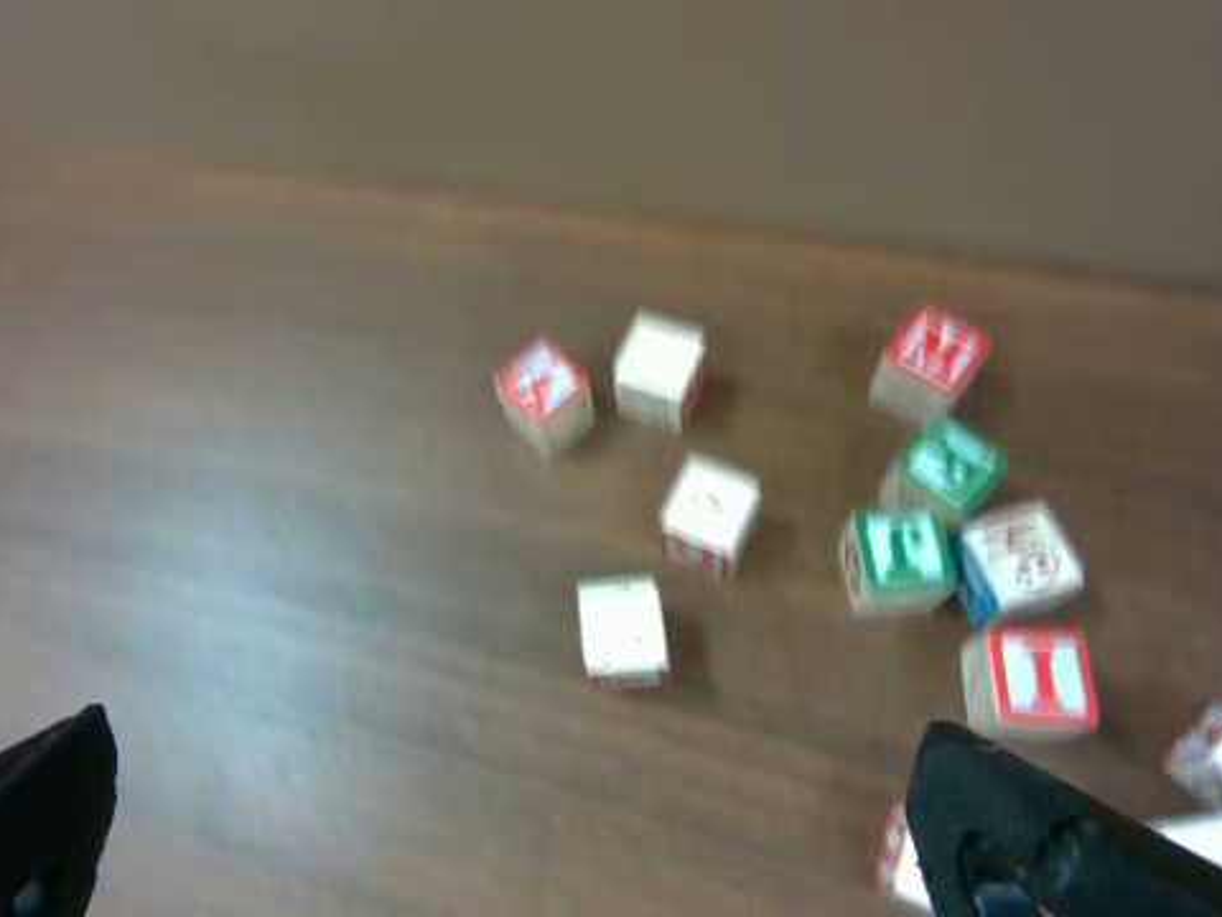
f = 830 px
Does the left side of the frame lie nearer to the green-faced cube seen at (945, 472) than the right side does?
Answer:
No
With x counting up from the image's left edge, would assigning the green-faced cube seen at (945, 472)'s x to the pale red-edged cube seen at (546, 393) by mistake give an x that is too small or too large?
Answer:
Too large
